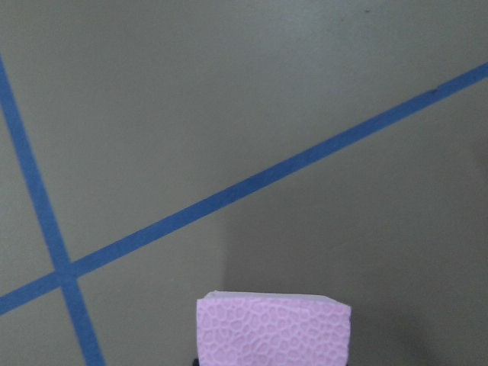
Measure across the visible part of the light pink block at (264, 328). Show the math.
Actual size: about 7.0 cm
Opposite edges: (196, 328), (351, 328)
Size in the image = 351 - 196 = 155 px
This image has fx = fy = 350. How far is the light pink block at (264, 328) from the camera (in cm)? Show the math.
Distance = focal length * actual size / size in the image = 350 * 7.0 / 155 = 15.8 cm
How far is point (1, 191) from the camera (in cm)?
22.6
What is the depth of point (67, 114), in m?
0.240
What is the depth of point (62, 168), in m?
0.230
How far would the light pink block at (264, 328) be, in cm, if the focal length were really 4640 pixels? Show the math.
Distance = focal length * actual size / size in the image = 4640 * 7.0 / 155 = 209.5 cm
